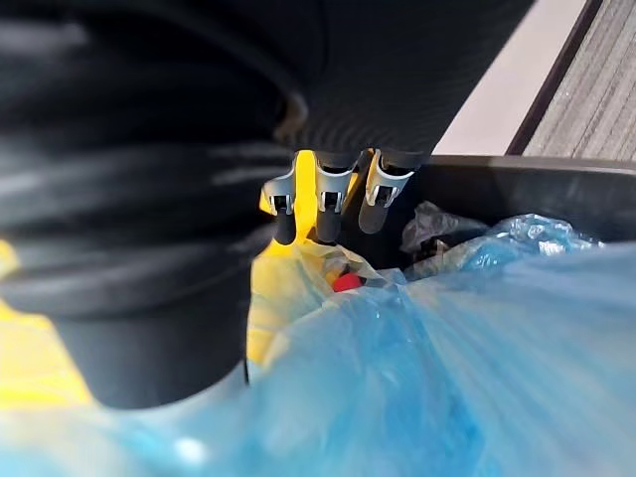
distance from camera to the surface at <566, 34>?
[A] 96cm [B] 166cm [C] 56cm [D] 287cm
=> C
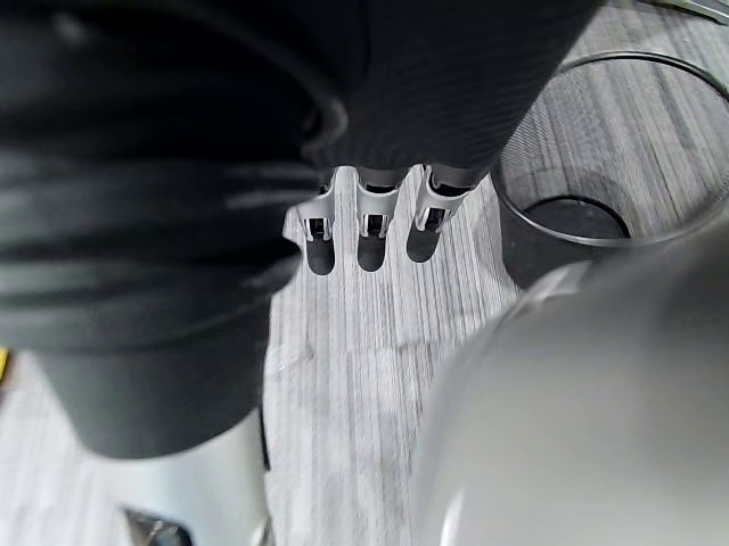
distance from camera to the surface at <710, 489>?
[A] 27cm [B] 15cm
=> B
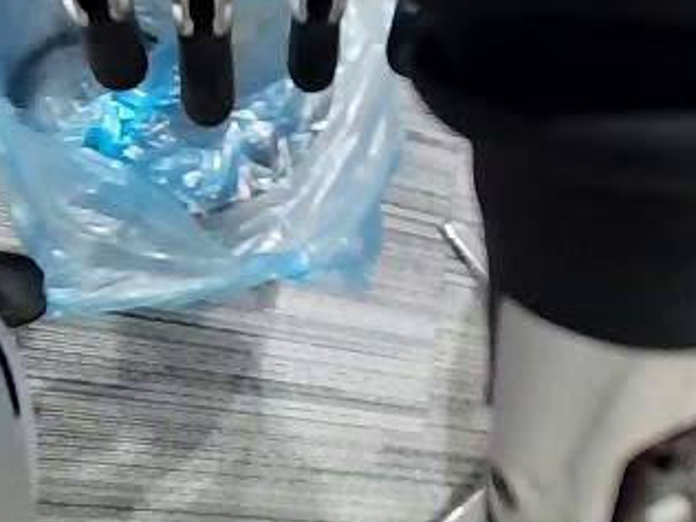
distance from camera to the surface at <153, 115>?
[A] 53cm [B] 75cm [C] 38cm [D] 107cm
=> A
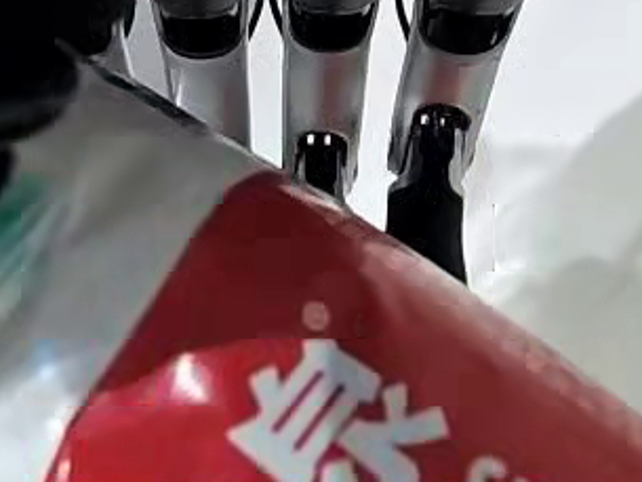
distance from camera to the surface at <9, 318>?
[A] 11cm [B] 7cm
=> B
